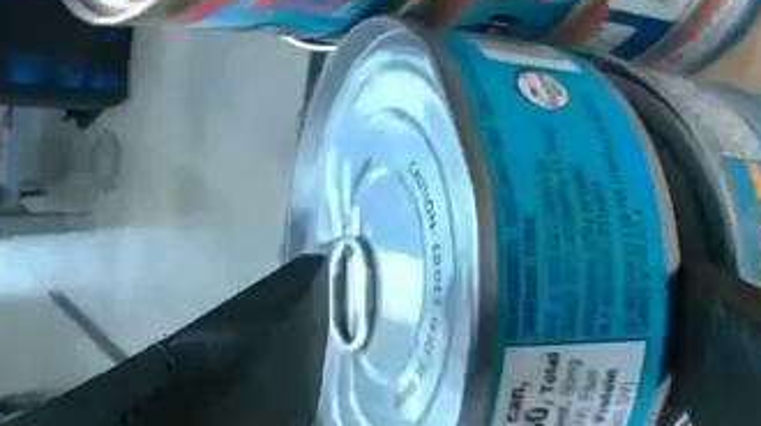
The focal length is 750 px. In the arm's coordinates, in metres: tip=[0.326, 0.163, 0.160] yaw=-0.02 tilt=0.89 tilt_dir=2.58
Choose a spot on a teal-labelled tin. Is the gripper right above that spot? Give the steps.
Teal-labelled tin: at (494, 300)
Spot straight below the gripper: (500, 298)
Gap right in the image: about 0.009 m
Gap up in the image: about 0.001 m
Image right, in the arm's axes = (cos(yaw), sin(yaw)) = (cos(-0.02), sin(-0.02)) = (1.000, -0.020)
Image up, in the arm's axes = (-sin(yaw), cos(yaw)) = (0.020, 1.000)
Move = gap right * image right + gap up * image up = 0.009 * (1.000, -0.020) + 0.001 * (0.020, 1.000) = (0.009, 0.001) m
Target = tip + move = (0.326, 0.163) + (0.009, 0.001) = (0.335, 0.164) m
Length of the move = sqrt(0.009^2 + 0.001^2) = 0.009 m
Lined up (within 0.02 m)? 0.009 < 0.02, so yes
